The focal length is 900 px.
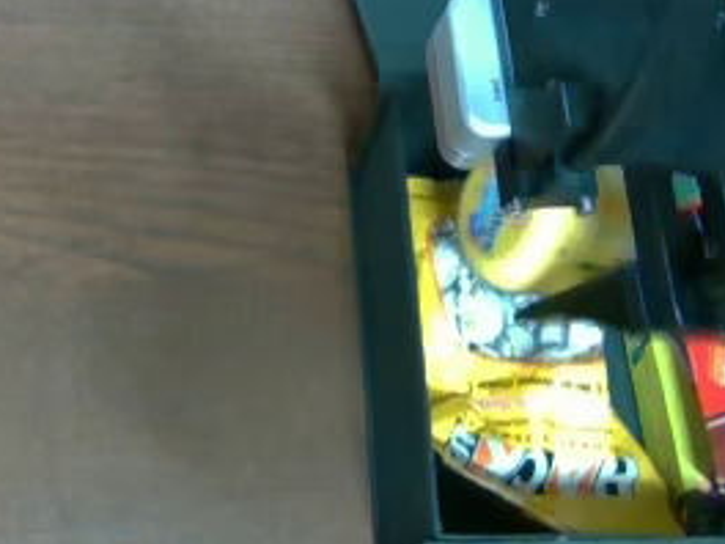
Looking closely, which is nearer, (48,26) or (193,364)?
(193,364)

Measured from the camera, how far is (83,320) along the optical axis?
1.288 ft

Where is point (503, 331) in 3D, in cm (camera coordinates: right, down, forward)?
(5.6, 2.5, 39.3)

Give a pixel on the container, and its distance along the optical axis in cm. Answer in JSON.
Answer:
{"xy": [391, 383], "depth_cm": 36.4}

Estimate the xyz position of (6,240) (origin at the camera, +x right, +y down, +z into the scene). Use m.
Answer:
(-0.167, -0.016, 0.399)

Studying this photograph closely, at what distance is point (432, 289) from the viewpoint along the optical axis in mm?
391

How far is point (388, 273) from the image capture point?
1.217 ft

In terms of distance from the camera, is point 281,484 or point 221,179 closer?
point 281,484

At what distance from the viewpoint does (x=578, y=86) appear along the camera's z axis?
231 mm

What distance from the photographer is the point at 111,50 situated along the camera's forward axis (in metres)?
0.45

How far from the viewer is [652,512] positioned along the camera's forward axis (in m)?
0.38

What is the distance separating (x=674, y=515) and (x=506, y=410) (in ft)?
0.26

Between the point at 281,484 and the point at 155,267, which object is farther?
the point at 155,267

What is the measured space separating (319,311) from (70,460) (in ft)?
0.43

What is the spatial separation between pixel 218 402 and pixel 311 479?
52 millimetres

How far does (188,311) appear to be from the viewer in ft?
1.32

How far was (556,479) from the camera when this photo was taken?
375 mm

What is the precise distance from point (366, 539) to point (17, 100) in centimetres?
26.8
